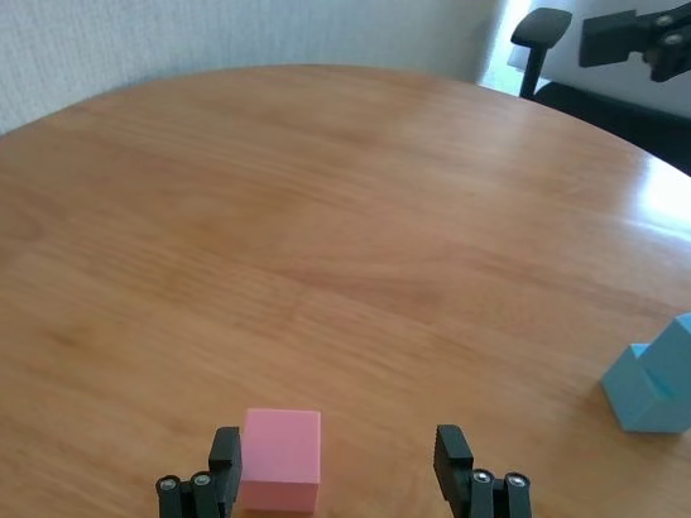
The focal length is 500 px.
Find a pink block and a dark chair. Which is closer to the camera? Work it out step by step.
Pink block: pixel (279, 459), depth ≈ 18.5 cm
Dark chair: pixel (536, 27), depth ≈ 101.6 cm
Comparison: 18.5 < 101.6
Closer: pink block
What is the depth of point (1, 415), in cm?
22.7
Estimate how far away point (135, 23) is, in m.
0.428
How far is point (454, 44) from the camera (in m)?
1.000
